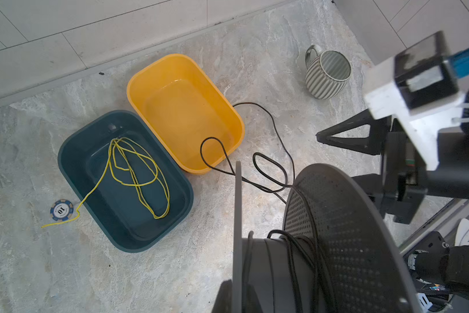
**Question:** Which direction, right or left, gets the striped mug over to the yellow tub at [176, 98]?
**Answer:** left

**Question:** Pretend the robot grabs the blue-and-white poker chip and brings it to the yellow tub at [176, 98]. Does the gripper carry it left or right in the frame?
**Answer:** right

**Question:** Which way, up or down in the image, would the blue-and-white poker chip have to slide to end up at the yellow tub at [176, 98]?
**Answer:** up

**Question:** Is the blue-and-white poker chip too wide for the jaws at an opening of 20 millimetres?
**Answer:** yes

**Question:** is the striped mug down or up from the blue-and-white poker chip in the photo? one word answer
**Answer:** up

